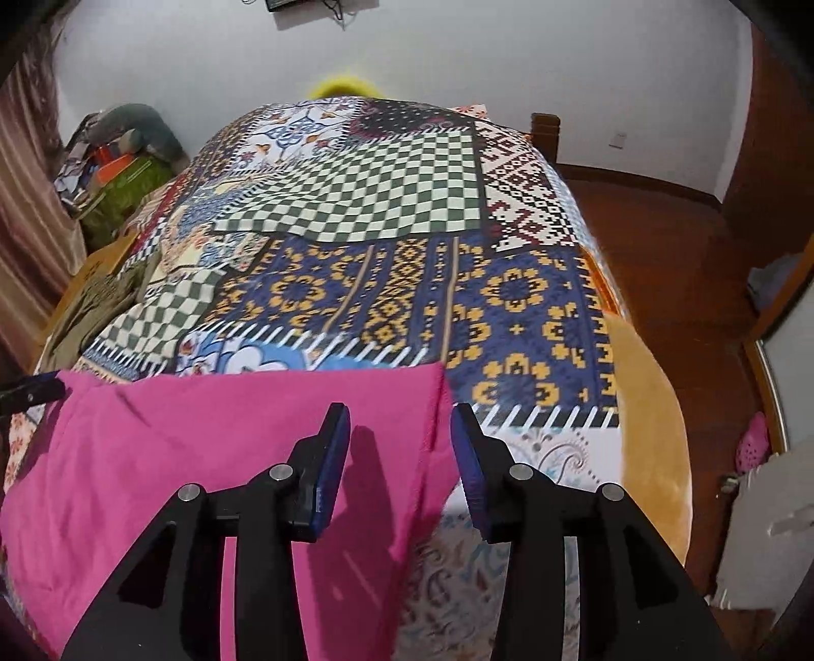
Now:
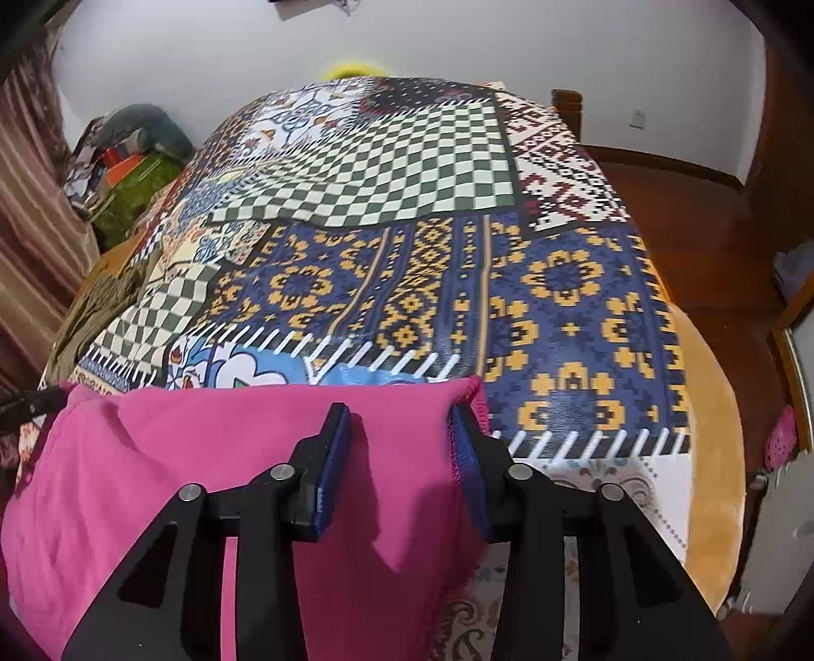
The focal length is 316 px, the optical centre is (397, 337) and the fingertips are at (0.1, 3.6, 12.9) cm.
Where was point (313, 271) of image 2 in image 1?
[308, 280]
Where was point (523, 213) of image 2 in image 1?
[487, 236]
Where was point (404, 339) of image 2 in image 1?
[384, 337]
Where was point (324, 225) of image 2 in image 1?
[316, 240]
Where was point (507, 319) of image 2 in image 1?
[466, 321]
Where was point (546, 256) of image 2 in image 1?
[502, 273]
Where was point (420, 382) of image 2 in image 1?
[396, 369]
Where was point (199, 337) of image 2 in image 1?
[209, 333]
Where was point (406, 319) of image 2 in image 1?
[386, 321]
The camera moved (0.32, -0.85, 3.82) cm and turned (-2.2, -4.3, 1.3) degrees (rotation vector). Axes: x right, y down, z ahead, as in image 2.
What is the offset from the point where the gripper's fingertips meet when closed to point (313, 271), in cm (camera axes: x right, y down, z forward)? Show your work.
In image 1: (308, 280)
Lens distortion: small
Without the rotation = (308, 280) rotated by (2.2, 4.3, -1.3) degrees = (331, 270)
Shift in x = 331 - 313 = 18 px
Pixels from centre = 331 - 397 = -66 px
Depth = (focal length · move right - pixels from centre · move ahead) / shift = (316 · 0.32 - (-66) · 3.82) / 18 = (101.12 - (-252.12)) / 18 = 353.24 / 18 = 19.6 cm
Right of the camera ≈ -5.4 cm
Down from the camera ≈ -4.2 cm
From the fingertips = (right, down, depth) - fingertips = (-5.4, -4.2, 19.6) - (0.1, 3.6, 12.9) = (-5.5, -7.8, 6.7) cm
If I closed now, would that point be between the fingertips? no
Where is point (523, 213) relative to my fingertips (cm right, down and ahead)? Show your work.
In image 1: (487, 236)
Lens distortion: too large to triangulate
Depth ≈ 17.8 cm
Right of the camera ≈ 8.0 cm
Down from the camera ≈ -7.9 cm
From the fingertips = (right, down, depth) - fingertips = (8.0, -7.9, 17.8) - (0.1, 3.6, 12.9) = (7.9, -11.5, 4.9) cm
If I closed now, would that point be between the fingertips? no
